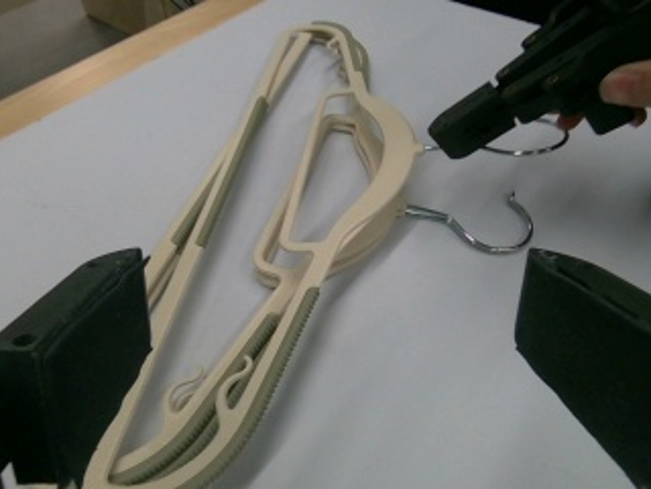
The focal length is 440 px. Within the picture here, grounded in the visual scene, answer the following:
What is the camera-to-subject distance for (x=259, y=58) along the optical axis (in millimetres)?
410

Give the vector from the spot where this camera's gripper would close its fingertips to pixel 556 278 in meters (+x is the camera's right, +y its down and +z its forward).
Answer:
(0.043, -0.001, -0.028)

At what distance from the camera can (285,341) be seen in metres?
0.214

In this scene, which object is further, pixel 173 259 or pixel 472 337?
pixel 173 259

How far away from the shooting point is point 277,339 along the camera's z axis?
0.215m

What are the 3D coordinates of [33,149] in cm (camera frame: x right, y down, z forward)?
(-22.8, -7.4, 32.4)

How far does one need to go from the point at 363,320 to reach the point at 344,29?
30.5 centimetres

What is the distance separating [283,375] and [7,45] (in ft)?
6.744

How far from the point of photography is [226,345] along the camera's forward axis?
0.752 feet

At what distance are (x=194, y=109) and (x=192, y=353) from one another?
0.220 m

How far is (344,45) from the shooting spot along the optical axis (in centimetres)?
40.5

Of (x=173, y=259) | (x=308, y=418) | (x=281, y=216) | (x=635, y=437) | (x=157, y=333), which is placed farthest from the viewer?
(x=281, y=216)

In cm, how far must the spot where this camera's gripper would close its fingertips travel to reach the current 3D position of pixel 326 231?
16.6

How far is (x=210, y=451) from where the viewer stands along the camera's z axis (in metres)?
0.188

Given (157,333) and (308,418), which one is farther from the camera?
(157,333)

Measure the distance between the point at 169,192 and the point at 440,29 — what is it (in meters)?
0.316

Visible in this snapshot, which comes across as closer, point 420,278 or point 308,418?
point 308,418

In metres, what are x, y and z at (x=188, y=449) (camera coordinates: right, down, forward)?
(-0.062, 0.093, 0.195)

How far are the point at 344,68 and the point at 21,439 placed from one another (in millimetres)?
382

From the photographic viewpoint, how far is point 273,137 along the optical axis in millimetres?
337

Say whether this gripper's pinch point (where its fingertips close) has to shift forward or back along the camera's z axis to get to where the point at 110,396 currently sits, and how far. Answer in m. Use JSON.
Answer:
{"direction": "back", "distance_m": 0.038}

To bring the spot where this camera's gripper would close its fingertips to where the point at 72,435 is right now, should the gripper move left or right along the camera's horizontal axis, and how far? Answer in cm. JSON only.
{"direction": "left", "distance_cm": 3.8}

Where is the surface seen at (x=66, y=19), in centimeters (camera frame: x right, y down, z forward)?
(-109.4, -95.0, 176.2)

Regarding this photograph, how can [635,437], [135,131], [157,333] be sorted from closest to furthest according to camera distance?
[635,437] → [157,333] → [135,131]

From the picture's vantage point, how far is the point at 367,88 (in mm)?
369

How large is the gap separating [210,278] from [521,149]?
0.782 ft

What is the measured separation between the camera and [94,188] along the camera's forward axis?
300mm
